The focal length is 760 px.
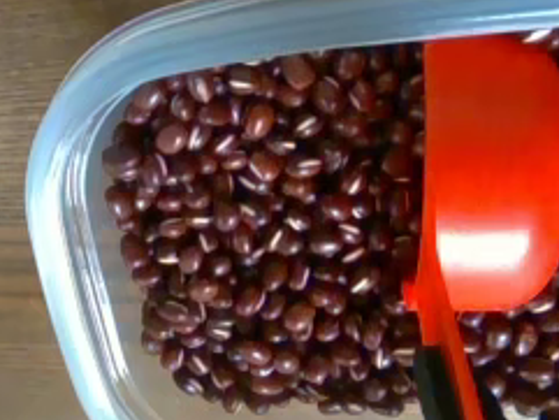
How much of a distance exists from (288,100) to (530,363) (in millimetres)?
78

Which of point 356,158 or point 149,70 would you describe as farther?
point 356,158

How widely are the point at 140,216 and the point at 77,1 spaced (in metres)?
0.073

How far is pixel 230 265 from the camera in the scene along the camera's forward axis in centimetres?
17.1

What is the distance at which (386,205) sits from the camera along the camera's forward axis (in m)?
0.164

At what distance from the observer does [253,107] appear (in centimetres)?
15.4

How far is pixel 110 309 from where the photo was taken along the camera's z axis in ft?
0.538

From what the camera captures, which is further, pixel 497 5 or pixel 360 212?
pixel 360 212

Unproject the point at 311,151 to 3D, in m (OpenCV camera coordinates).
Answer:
(0.006, -0.012, 0.160)

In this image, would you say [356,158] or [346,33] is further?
[356,158]

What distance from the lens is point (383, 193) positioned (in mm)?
163

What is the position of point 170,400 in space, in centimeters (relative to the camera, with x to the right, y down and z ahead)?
(-2.6, 4.5, 18.1)

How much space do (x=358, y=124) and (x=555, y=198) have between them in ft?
0.129

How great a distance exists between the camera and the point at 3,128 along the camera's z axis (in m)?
0.222

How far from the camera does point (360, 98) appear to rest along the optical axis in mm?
154

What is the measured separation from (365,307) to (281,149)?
0.138ft

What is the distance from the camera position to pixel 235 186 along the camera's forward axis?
164 millimetres
